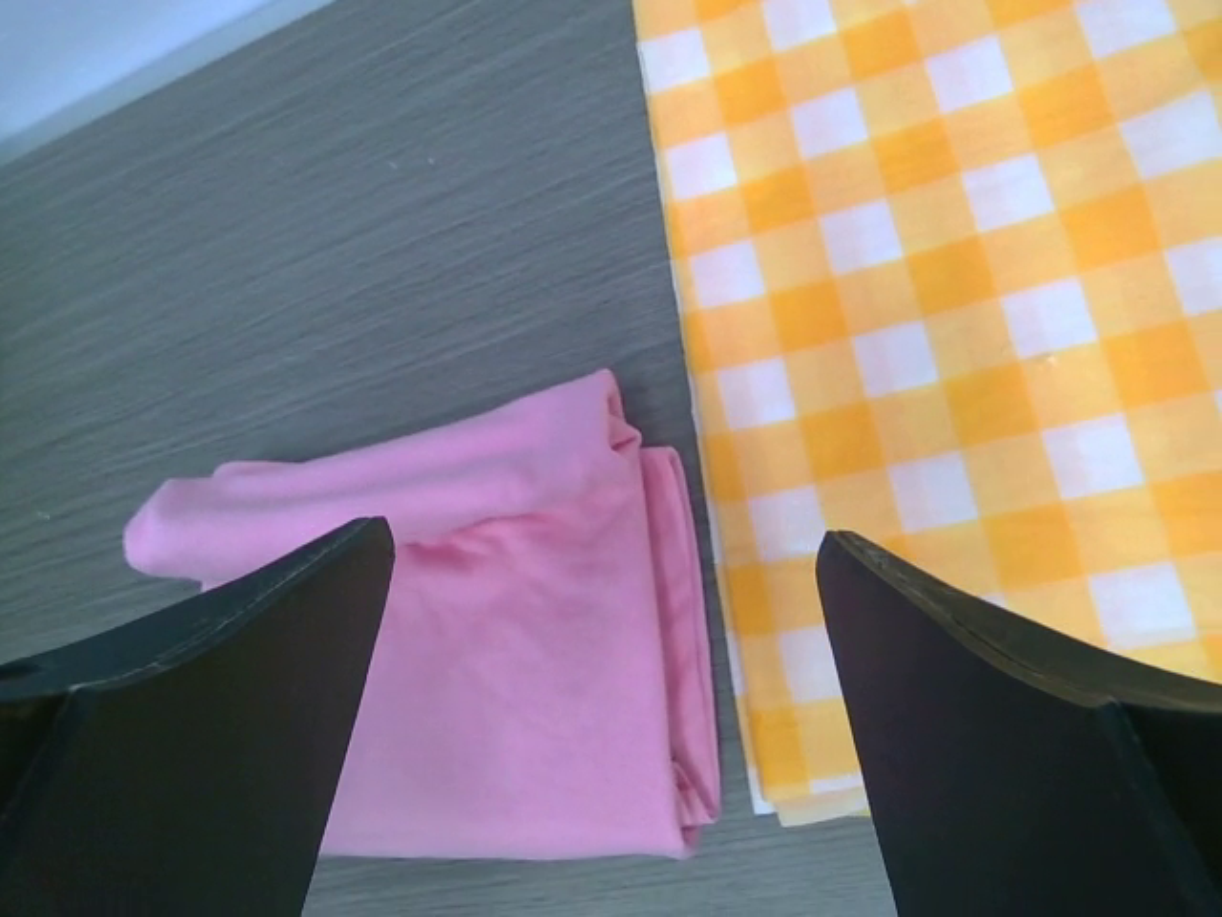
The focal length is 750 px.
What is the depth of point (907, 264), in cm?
27.6
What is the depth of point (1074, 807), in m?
0.068
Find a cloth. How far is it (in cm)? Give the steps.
Location: (537, 715)
Endpoints: (387, 444), (490, 856)
Apparent size = sqrt((490 - 387)**2 + (856 - 444)**2) = 425 px
Real size ~ 16.4 cm
Distance = focal length * real size / apparent size = 750 * 16.4 / 425 = 28.9 cm
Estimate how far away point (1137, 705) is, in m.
0.062
